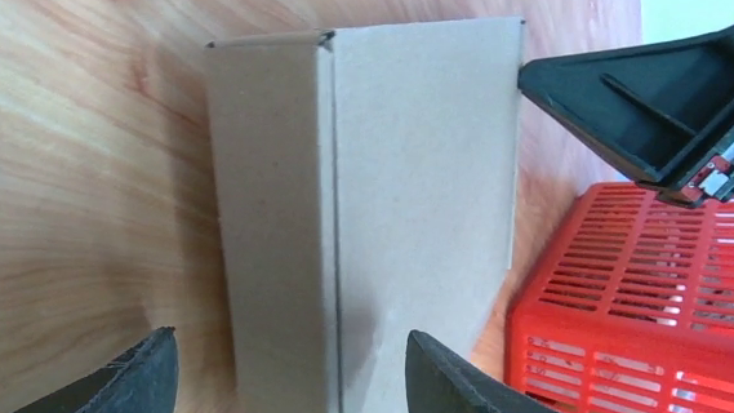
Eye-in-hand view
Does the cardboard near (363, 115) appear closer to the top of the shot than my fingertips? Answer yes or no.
Yes.
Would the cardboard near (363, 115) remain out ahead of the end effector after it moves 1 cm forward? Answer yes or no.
Yes.
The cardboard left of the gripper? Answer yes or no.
No.
